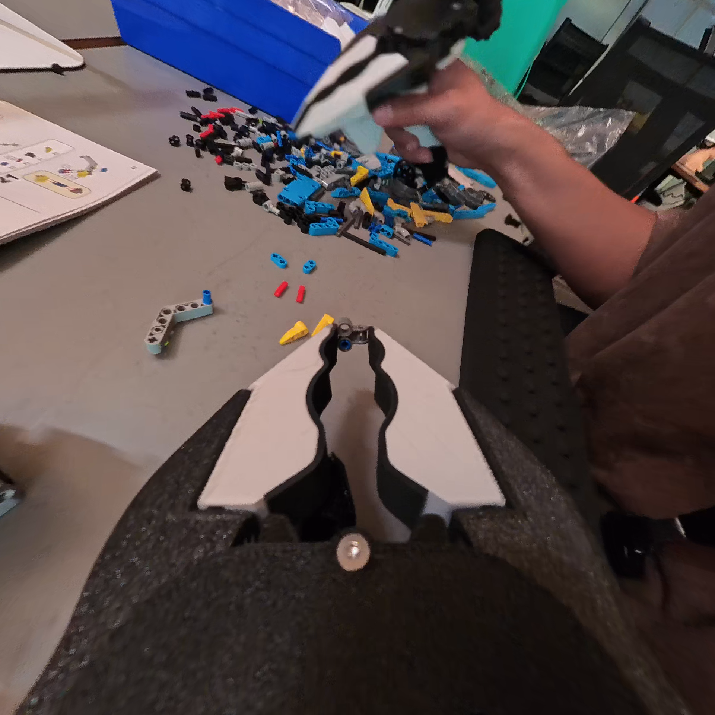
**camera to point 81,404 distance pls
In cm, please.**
15

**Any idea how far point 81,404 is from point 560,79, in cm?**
370

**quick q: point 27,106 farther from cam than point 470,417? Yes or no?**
Yes.

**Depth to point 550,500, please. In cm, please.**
6

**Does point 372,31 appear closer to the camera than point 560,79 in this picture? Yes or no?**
Yes.

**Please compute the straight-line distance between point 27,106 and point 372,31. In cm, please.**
30

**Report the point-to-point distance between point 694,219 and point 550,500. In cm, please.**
35

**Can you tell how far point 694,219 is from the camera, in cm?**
26

